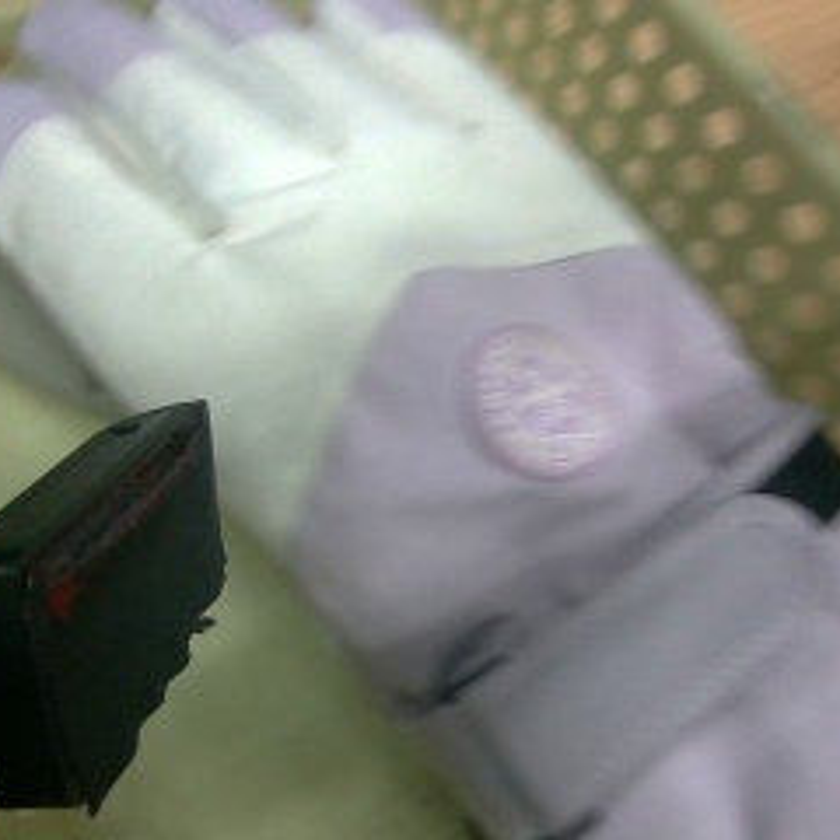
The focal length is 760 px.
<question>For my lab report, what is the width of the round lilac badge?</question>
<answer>About 2.7 centimetres.</answer>
